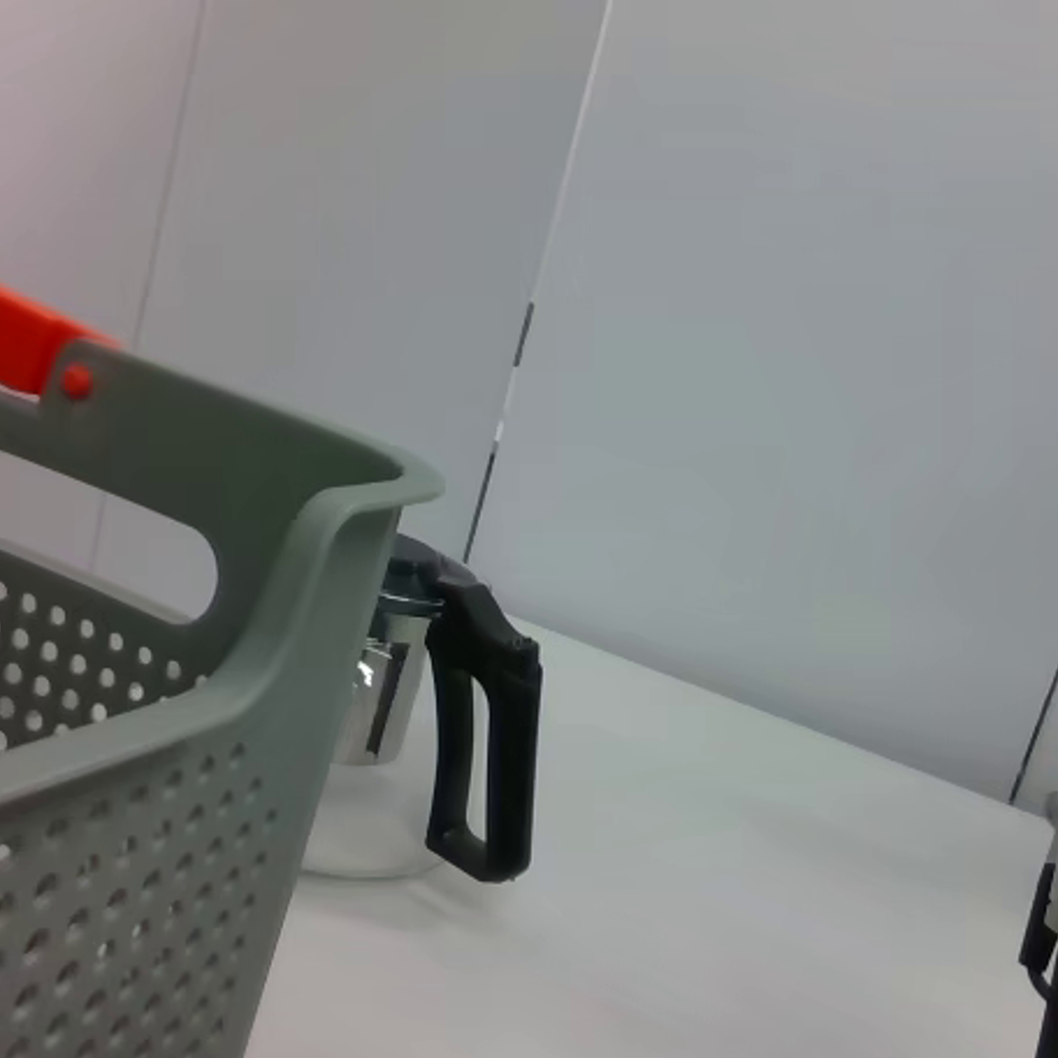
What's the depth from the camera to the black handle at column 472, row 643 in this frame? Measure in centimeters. 50.6 centimeters
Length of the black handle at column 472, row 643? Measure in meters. 0.109 meters
